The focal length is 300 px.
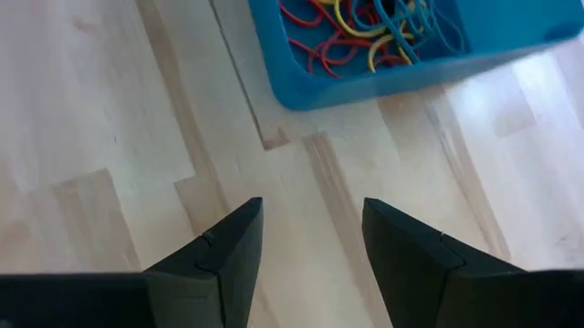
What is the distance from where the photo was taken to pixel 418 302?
0.070m

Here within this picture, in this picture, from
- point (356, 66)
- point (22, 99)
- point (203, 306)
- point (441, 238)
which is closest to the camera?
point (203, 306)

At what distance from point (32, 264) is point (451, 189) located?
0.259 m

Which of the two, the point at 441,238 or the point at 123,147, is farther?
the point at 123,147

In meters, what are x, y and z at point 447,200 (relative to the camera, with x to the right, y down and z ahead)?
(0.113, 0.026, 0.211)

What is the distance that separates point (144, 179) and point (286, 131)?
3.53 inches

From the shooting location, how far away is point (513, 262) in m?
0.216

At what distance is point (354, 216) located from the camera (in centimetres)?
19.4

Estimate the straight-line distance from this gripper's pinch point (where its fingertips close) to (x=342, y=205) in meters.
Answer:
0.088

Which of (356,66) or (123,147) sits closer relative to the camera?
(123,147)

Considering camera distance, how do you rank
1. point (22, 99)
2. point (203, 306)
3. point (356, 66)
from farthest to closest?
point (356, 66), point (22, 99), point (203, 306)

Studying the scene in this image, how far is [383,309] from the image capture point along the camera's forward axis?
18.8 centimetres

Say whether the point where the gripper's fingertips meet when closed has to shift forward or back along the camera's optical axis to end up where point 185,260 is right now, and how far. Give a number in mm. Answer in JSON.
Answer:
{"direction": "back", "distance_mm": 47}

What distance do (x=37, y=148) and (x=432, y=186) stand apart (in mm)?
245

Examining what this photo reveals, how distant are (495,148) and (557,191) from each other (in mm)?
66

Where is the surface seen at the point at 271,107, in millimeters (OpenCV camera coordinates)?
(-12, -37, 193)

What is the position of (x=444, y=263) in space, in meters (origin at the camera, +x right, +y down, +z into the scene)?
(0.032, 0.021, 0.061)

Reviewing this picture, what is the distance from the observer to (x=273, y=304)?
17.4cm

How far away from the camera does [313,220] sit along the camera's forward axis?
7.37 inches

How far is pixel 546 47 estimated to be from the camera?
0.555ft

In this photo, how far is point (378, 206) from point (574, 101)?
0.277 metres

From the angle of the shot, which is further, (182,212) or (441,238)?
(182,212)

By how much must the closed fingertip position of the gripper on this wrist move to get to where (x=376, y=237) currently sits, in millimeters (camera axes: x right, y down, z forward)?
(16, 4, -16)

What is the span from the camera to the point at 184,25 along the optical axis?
18.8 centimetres

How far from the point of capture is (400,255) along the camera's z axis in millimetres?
78

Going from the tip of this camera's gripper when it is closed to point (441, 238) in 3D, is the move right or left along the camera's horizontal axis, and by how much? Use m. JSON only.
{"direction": "right", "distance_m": 0.027}

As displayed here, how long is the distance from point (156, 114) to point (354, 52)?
0.447 feet
